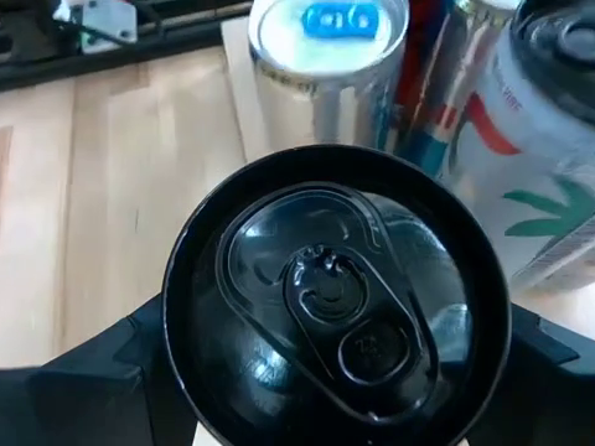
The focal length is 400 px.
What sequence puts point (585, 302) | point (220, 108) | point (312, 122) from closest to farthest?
point (312, 122) → point (585, 302) → point (220, 108)

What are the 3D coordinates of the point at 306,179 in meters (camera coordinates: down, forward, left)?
(-0.009, 0.083, -0.002)

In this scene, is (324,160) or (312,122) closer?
(324,160)

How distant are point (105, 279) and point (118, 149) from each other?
0.115m

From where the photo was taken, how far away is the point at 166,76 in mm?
370

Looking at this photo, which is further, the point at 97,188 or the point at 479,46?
the point at 97,188

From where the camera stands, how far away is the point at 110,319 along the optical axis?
0.891 feet

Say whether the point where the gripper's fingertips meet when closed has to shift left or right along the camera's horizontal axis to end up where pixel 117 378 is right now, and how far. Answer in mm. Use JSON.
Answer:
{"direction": "left", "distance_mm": 33}

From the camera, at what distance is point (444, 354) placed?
0.243ft

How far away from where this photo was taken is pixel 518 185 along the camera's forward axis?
0.334 ft

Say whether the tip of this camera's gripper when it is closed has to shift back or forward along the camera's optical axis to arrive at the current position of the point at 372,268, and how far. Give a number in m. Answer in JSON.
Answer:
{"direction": "back", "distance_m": 0.035}

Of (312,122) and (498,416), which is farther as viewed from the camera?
(312,122)

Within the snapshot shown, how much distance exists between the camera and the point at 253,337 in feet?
0.245

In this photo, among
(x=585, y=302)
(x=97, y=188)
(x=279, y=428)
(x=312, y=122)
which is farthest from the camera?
(x=97, y=188)

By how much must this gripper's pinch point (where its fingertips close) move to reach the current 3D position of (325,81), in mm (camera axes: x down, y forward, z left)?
(-61, 13, 0)

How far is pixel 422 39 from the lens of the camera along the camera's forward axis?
0.547 feet

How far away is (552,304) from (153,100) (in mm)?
337

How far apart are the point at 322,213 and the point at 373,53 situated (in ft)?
0.224

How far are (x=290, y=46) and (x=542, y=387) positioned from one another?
110mm

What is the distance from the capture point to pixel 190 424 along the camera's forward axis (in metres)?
0.083

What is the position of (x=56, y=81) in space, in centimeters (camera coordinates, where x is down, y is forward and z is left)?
(-13.6, 37.6, 23.0)

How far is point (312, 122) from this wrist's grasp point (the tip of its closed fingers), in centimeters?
5.9

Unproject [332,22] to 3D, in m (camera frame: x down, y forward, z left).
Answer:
(-0.064, 0.127, -0.011)

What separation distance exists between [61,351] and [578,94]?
0.303 metres

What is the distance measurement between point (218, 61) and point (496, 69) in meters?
0.323

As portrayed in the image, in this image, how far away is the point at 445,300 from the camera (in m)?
0.078

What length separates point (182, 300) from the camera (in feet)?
0.261
